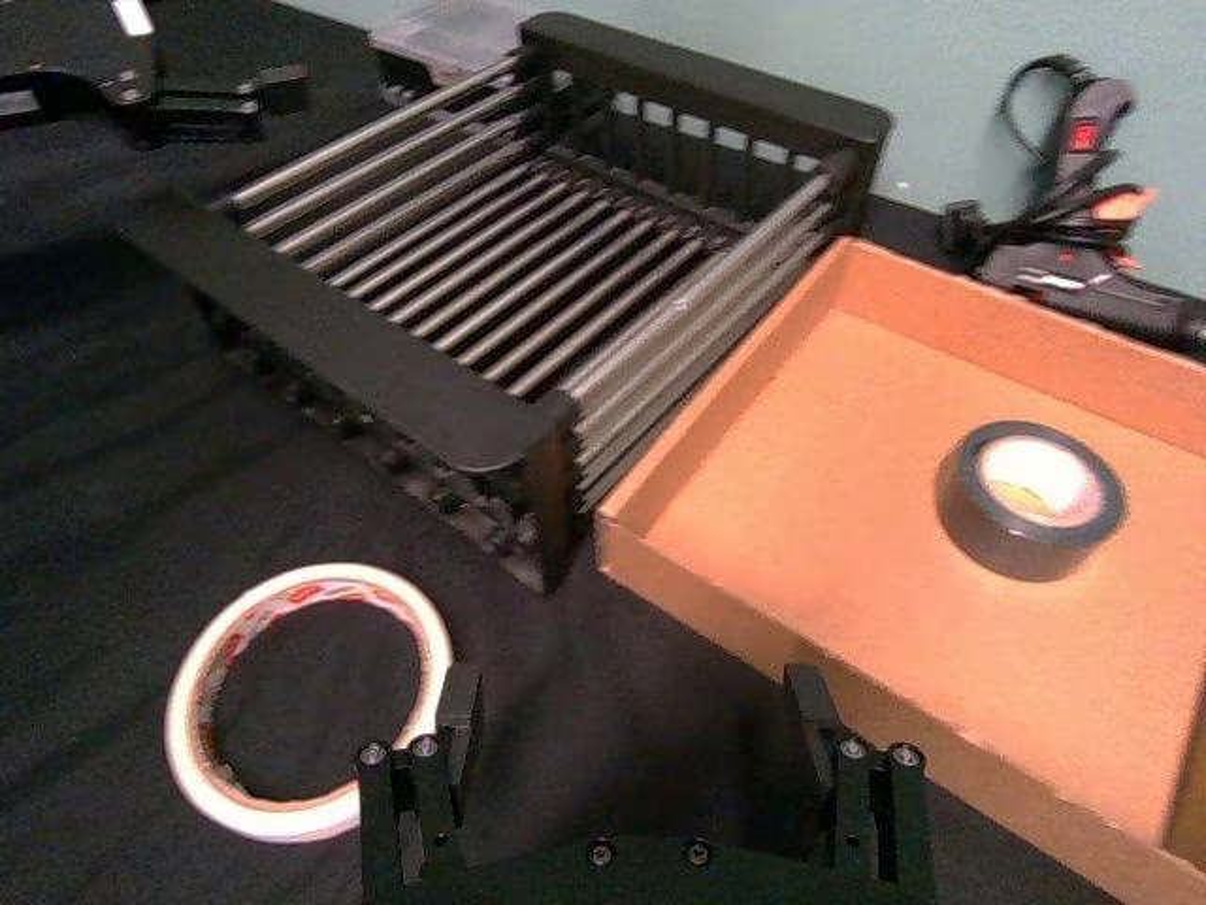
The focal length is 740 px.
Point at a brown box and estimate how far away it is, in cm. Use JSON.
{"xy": [777, 523], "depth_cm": 29.6}
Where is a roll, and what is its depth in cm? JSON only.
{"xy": [1061, 504], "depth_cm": 28.9}
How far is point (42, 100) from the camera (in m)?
0.30
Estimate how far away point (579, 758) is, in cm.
24.0
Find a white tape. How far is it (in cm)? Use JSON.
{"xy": [202, 777], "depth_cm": 22.7}
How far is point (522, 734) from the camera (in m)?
0.25
